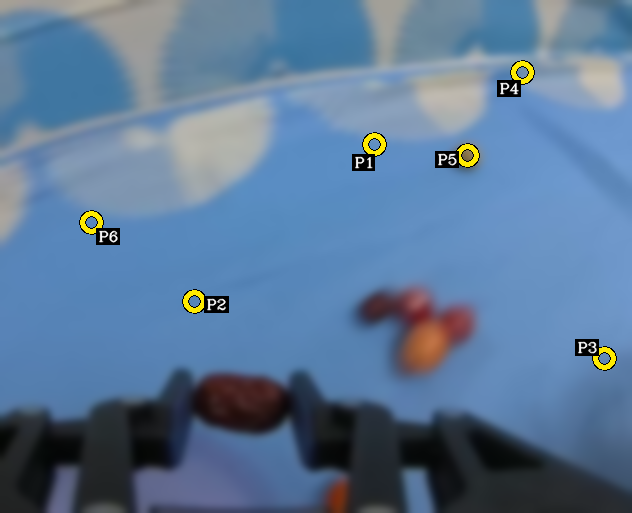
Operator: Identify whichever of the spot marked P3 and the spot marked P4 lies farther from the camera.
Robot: The spot marked P4
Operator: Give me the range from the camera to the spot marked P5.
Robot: 47 centimetres
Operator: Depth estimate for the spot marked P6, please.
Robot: 44 centimetres
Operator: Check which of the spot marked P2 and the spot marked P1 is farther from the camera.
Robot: The spot marked P1
